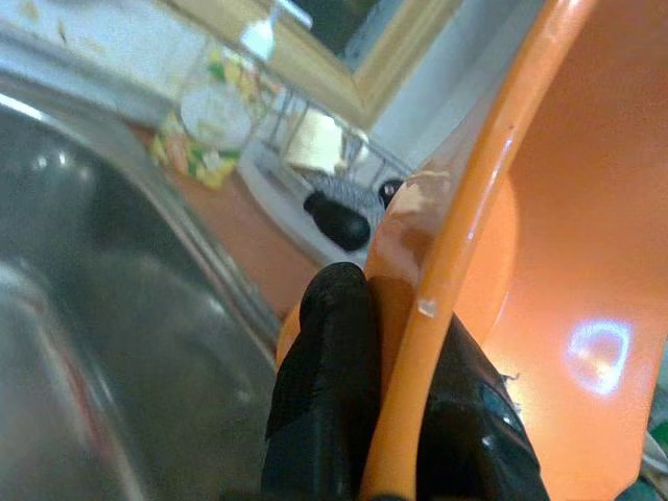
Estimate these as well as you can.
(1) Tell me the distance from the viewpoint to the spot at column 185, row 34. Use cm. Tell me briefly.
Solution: Somewhere near 43.9 centimetres.
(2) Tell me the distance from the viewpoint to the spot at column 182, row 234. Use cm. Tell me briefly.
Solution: Somewhere near 30.3 centimetres.
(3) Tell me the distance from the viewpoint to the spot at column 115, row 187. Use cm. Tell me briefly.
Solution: Somewhere near 32.4 centimetres.
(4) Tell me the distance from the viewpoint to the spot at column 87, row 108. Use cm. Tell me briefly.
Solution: Somewhere near 37.0 centimetres.
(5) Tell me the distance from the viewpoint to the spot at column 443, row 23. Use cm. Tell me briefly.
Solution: Somewhere near 71.5 centimetres.
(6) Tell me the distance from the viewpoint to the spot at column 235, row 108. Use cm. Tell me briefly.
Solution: Somewhere near 37.7 centimetres.
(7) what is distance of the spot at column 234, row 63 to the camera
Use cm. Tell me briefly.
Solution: 36.1 centimetres from the camera.
